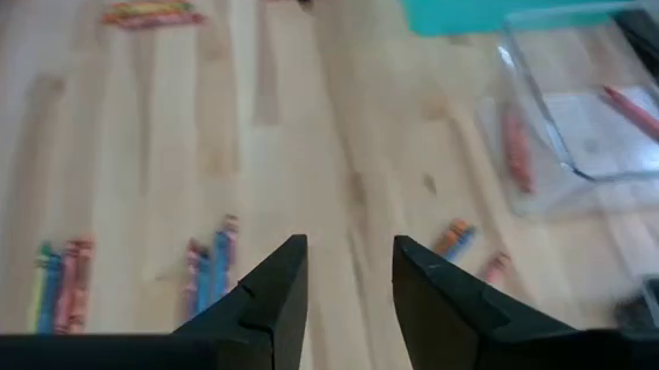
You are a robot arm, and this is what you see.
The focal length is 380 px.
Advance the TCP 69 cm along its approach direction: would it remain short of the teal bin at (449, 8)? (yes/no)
no

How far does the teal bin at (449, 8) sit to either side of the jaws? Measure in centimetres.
Roughly 12.7 cm right for the teal bin at (449, 8).

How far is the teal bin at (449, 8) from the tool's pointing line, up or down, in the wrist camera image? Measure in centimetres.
9.7 cm up relative to the gripper axis.

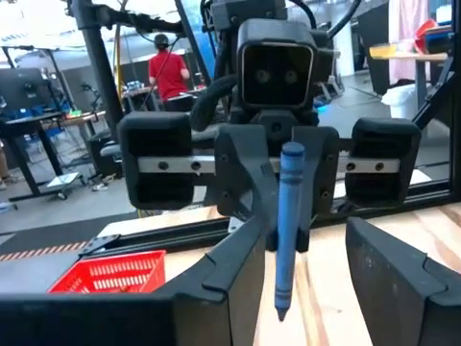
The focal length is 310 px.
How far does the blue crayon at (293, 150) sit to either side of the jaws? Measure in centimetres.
Roughly 0.5 cm left for the blue crayon at (293, 150).

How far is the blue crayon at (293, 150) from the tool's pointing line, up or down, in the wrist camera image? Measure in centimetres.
2.5 cm up relative to the gripper axis.

